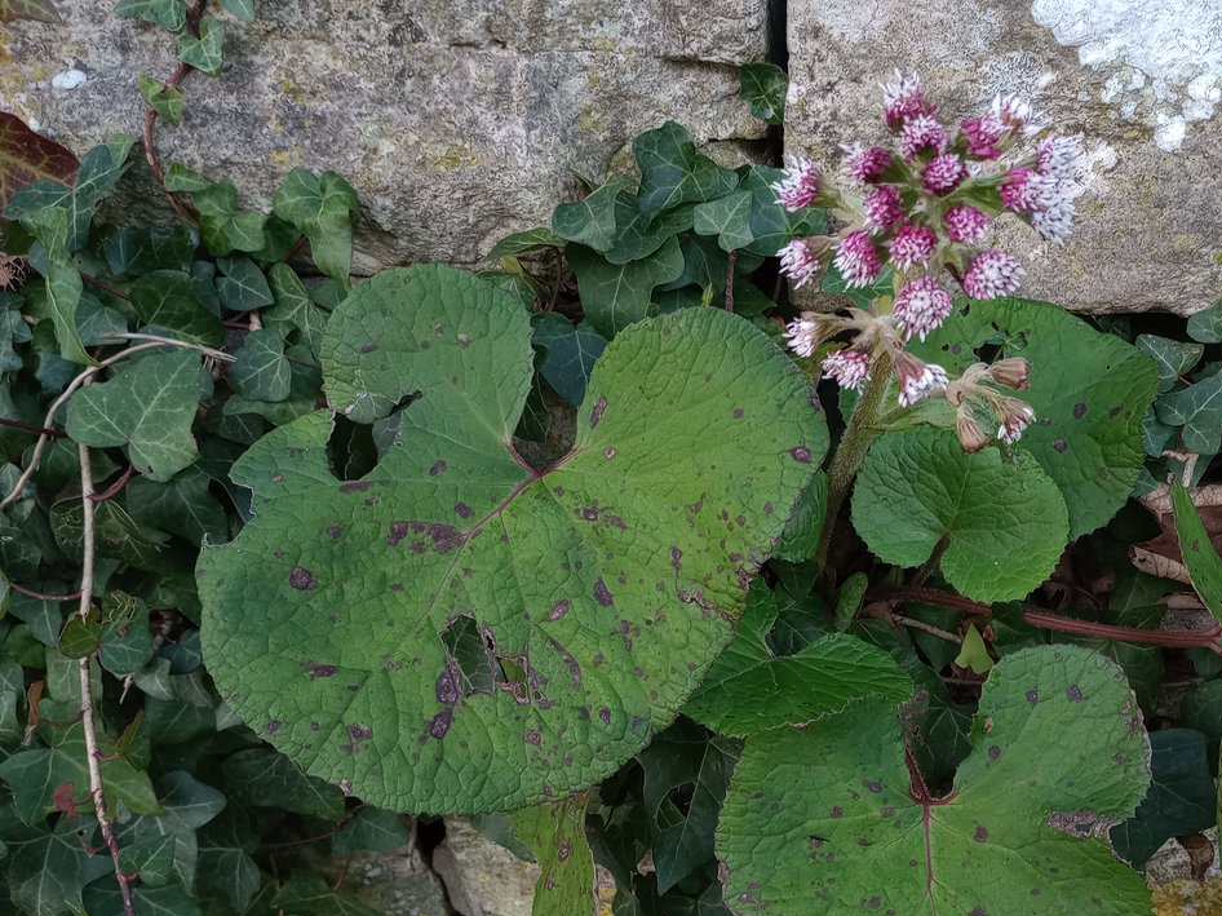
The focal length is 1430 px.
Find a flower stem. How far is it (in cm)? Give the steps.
Location: (853, 451)
Opposite edges: (819, 567), (884, 362)
Apparent size = sqrt((884 - 819)^2 + (567 - 362)^2) = 215 px
Actual size: about 7.0 cm
Depth = focal length * actual size / apparent size = 1430 * 7.0 / 215 = 46.6 cm
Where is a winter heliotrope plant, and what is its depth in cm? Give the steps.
Location: (925, 257)
Opposite edges: (836, 505), (997, 97)
Apparent size = sqrt((997 - 836)^2 + (505 - 97)^2) = 439 px
Actual size: about 12.1 cm
Depth = focal length * actual size / apparent size = 1430 * 12.1 / 439 = 39.4 cm
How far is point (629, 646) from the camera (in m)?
0.42
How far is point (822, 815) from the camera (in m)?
0.46
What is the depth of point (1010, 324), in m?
0.50
